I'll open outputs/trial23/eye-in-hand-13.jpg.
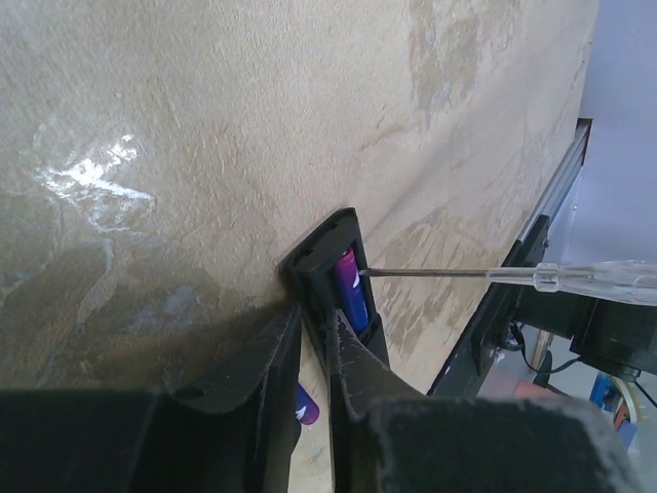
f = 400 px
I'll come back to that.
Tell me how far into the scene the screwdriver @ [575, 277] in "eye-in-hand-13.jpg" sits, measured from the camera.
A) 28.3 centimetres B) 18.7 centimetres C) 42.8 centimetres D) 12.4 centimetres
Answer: D)
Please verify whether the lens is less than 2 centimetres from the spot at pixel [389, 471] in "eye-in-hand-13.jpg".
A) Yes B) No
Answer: B)
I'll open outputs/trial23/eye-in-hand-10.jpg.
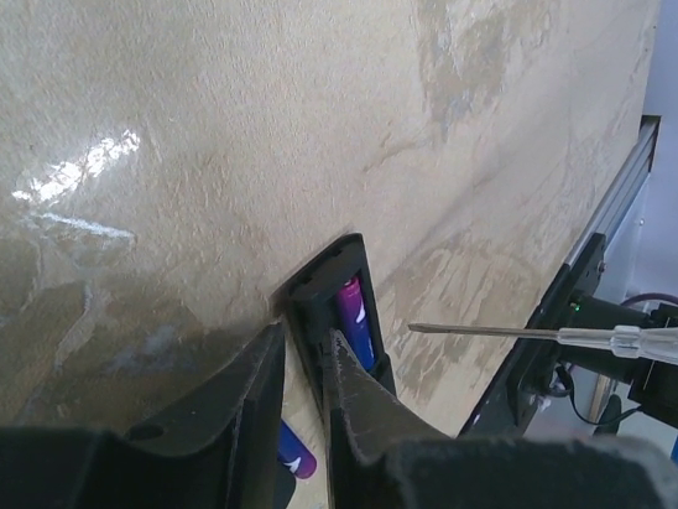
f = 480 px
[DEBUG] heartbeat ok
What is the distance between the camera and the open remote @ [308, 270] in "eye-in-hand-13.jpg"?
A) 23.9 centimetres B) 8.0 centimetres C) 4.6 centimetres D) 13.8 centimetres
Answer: D)
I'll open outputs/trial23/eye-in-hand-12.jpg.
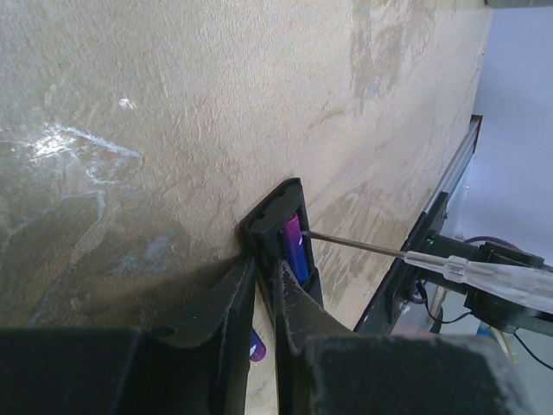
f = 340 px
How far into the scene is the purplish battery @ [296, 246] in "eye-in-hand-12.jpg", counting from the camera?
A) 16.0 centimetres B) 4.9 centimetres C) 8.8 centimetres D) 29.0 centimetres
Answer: A)
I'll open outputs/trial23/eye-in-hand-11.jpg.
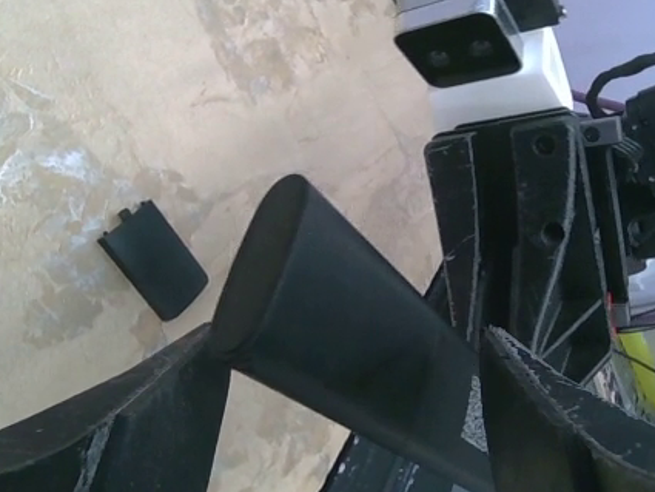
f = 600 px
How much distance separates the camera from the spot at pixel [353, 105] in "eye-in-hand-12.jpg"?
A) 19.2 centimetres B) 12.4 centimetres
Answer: A)
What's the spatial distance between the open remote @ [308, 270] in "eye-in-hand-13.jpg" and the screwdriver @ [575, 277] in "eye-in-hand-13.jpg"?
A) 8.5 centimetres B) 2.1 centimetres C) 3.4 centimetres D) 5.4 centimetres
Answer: A)
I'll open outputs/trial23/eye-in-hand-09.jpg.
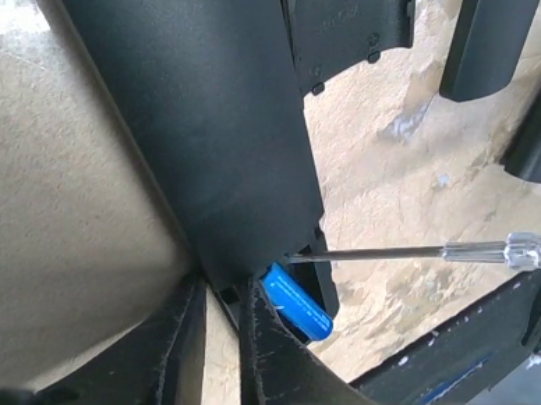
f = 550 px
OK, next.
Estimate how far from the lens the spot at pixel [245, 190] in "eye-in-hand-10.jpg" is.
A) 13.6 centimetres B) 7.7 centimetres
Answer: A)
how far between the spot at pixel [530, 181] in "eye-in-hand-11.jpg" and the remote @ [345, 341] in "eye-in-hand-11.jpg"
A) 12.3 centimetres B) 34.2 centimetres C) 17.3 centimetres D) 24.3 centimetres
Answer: A)
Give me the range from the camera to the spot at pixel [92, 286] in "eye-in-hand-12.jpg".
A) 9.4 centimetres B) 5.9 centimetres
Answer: A)
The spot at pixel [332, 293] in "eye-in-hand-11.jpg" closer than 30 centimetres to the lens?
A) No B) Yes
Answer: B)
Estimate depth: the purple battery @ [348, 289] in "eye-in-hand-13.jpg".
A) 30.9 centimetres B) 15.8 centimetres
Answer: B)
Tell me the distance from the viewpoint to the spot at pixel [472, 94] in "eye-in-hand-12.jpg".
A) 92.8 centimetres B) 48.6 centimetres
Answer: B)
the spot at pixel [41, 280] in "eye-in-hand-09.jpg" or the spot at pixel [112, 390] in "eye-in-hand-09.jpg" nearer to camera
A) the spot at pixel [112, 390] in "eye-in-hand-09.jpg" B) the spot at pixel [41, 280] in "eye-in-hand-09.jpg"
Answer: A)
